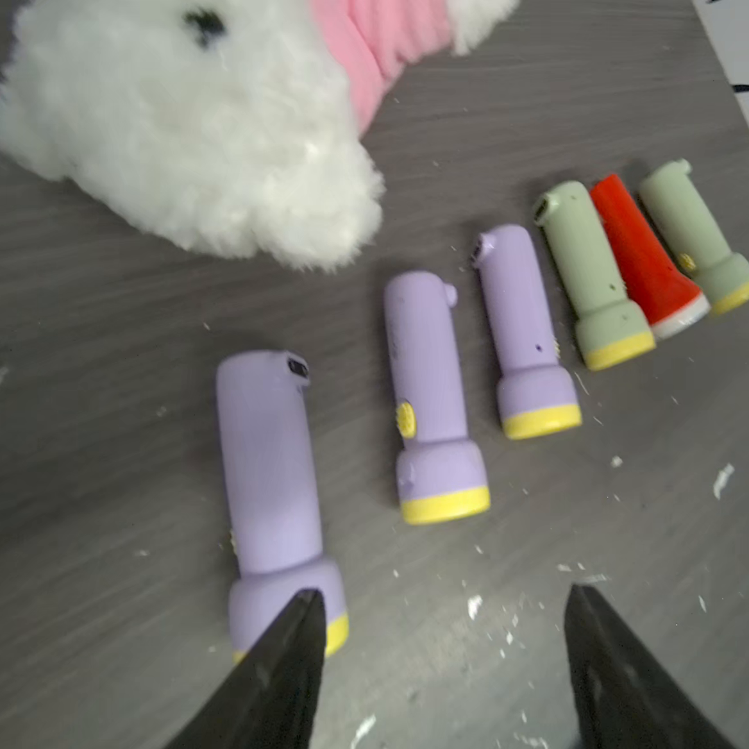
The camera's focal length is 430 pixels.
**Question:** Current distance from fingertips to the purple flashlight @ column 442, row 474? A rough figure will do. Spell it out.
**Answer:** Four inches.

